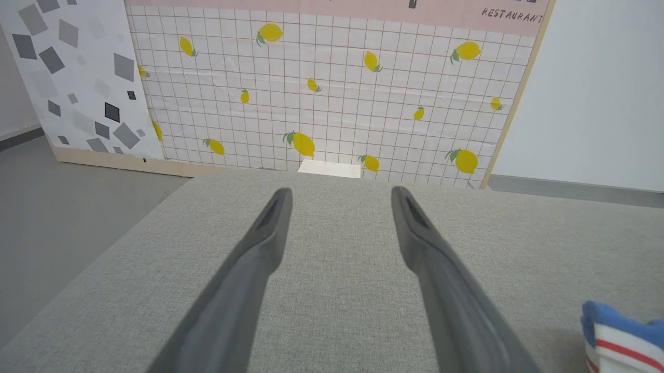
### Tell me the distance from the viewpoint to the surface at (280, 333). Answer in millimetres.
approx. 201 millimetres

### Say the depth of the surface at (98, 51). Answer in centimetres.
approx. 80.4 centimetres

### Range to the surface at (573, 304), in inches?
approx. 8.9 inches

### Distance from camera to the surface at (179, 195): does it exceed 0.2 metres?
yes

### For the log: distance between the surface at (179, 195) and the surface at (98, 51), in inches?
approx. 32.1 inches

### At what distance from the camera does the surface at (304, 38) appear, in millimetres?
approx. 737 millimetres

